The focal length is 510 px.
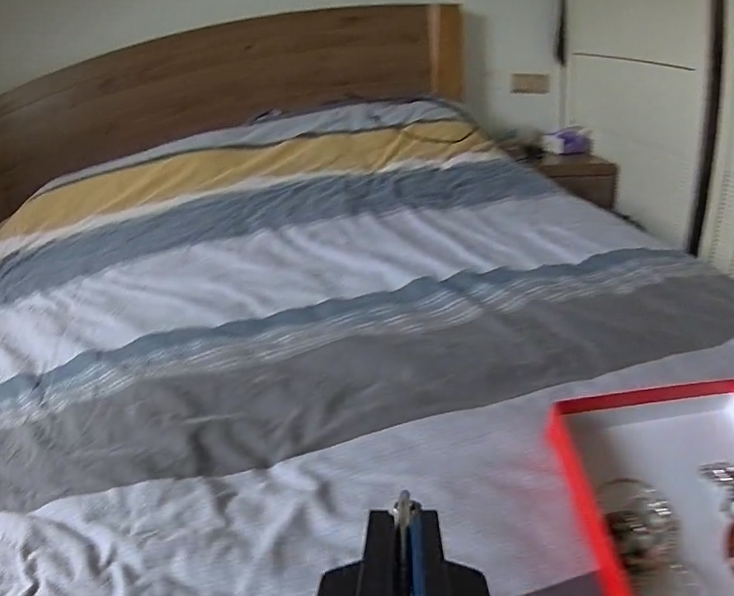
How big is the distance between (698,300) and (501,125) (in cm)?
154.8

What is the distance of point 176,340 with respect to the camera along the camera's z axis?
1.957 feet

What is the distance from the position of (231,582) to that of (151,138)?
1635 millimetres

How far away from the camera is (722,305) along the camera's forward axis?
1.848ft

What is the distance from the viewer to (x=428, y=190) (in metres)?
1.09

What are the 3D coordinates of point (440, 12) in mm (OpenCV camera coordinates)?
(239, -1045, 1612)

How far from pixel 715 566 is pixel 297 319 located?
1.684 ft

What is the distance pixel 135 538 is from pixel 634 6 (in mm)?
1944

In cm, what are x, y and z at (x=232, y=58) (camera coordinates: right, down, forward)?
(-45.9, -83.2, 155.9)

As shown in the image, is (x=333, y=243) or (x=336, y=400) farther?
(x=333, y=243)

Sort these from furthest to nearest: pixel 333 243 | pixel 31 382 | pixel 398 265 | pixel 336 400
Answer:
pixel 333 243 → pixel 398 265 → pixel 31 382 → pixel 336 400

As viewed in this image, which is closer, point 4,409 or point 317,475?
point 317,475

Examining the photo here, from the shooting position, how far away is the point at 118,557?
12.67 inches

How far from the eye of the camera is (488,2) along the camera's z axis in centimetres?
170.0

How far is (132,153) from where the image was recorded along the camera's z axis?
1587 mm

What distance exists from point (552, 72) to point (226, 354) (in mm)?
1915

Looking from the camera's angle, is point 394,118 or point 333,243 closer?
point 333,243

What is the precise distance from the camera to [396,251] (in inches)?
30.50

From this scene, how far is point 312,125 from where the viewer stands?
146.7 cm

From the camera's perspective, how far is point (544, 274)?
668 mm

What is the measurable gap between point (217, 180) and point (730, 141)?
144.5 cm

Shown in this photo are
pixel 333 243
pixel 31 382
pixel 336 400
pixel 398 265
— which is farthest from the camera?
pixel 333 243

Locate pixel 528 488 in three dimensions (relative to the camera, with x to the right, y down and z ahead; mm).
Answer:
(123, 142, 352)
